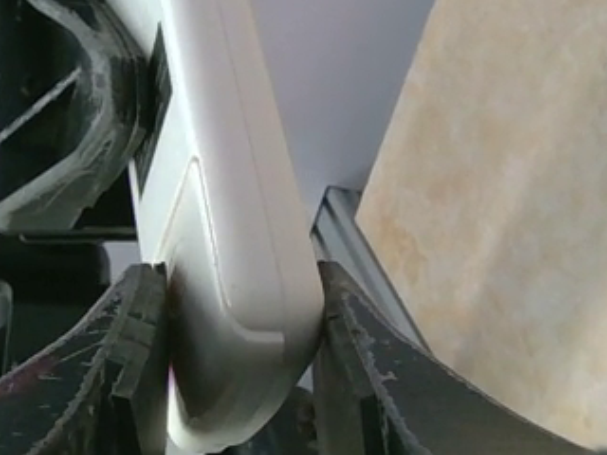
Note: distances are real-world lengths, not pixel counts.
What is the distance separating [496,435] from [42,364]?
2.01 inches

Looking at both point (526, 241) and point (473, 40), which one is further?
point (473, 40)

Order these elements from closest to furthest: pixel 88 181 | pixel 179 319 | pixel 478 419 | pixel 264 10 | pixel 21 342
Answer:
pixel 478 419 < pixel 179 319 < pixel 88 181 < pixel 21 342 < pixel 264 10

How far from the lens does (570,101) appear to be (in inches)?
17.70

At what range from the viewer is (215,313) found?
0.119 meters

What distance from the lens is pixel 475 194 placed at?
1.727 ft

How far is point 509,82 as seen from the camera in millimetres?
504

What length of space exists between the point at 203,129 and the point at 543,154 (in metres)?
0.370

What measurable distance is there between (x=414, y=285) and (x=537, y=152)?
152 millimetres

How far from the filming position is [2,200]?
202 millimetres

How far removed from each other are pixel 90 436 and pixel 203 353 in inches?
1.89

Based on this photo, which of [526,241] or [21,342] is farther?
[526,241]

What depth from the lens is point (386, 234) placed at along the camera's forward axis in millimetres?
636

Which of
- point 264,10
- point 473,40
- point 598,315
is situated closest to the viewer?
point 598,315

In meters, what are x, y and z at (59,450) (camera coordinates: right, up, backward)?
(-0.020, -0.018, -0.068)

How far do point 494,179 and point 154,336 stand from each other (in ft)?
1.394

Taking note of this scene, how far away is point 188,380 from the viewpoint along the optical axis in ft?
0.430

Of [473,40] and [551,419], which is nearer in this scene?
[551,419]

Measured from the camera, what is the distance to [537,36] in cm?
48.2

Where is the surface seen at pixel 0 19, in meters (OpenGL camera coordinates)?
(-0.085, 0.058, -0.222)

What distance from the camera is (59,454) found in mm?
67

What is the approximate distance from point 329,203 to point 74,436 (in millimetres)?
667

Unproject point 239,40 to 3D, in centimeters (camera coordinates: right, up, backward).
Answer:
(-1.1, 3.2, -13.9)
